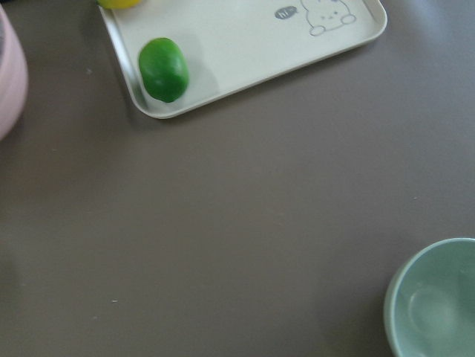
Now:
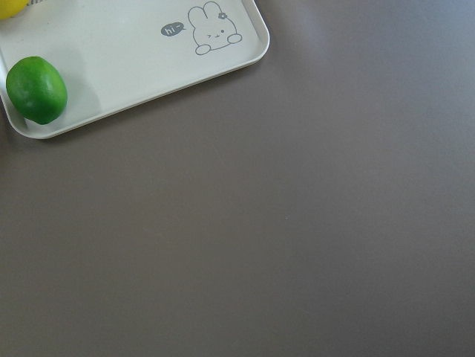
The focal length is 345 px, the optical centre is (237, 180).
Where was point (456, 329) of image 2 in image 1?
out of view
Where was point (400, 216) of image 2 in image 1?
out of view
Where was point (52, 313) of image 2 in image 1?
[118, 301]
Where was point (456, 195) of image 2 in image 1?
out of view
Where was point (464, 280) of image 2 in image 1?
out of view
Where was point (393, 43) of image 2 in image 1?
out of view
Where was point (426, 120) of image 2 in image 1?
out of view
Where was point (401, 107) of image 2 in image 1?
out of view
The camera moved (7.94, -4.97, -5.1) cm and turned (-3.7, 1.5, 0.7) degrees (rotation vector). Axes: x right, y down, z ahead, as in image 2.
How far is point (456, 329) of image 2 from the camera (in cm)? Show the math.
In image 1: out of view, so can't triangulate
Depth ≈ 38.2 cm
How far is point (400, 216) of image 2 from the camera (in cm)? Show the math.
In image 1: out of view, so can't triangulate
Depth ≈ 39.9 cm
